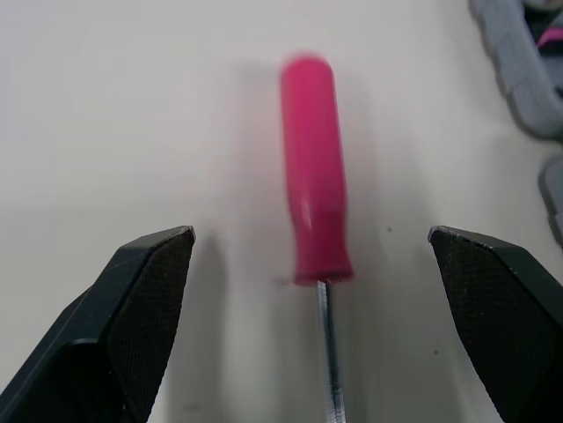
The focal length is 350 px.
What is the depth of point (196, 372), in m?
0.098
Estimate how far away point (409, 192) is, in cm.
13.1
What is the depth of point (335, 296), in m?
0.112
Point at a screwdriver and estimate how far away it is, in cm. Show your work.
Position in the image: (311, 132)
Edges: (297, 241), (344, 237)
Span in the image = sqrt((344 - 297)^2 + (241 - 237)^2) = 47 px
Actual span ≈ 1.5 cm
Depth = focal length * actual span / span in the image = 350 * 1.5 / 47 = 11.2 cm
